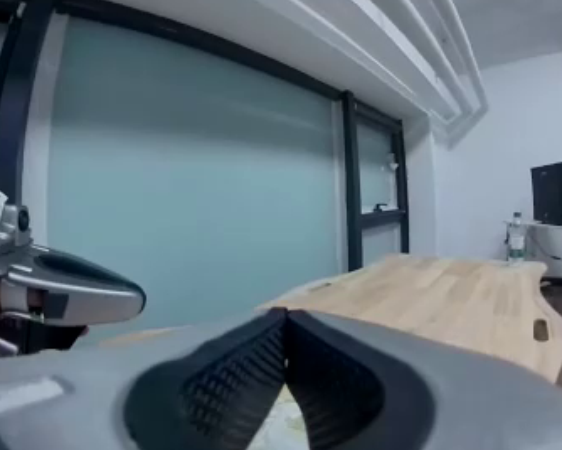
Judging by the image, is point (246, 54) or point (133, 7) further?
point (246, 54)

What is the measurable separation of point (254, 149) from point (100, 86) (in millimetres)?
726

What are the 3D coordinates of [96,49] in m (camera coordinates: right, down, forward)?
(-0.692, -0.622, 0.681)

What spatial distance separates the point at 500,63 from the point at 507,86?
31.5 centimetres

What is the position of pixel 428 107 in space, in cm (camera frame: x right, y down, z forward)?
(151.2, -116.1, 219.3)

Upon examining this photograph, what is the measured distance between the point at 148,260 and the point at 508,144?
352.0cm

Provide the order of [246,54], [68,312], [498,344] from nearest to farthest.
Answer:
1. [68,312]
2. [498,344]
3. [246,54]

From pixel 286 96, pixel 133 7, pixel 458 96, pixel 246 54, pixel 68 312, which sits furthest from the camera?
pixel 458 96

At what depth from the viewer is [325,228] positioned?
62.93 inches

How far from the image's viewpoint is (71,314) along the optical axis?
148mm

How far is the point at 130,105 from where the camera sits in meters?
0.805

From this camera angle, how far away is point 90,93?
703mm

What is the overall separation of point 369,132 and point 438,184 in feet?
2.877

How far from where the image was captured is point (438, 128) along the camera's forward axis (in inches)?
94.97

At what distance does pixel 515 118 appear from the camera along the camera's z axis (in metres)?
2.115

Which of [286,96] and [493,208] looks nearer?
[286,96]

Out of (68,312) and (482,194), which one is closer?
(68,312)

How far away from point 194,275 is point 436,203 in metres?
2.076

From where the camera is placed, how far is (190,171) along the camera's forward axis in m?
0.997

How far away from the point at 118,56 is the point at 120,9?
0.183 m

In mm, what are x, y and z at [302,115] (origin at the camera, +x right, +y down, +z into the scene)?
(125, -643, 1404)

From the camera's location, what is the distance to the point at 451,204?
2819 millimetres

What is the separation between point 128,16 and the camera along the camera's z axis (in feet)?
2.222
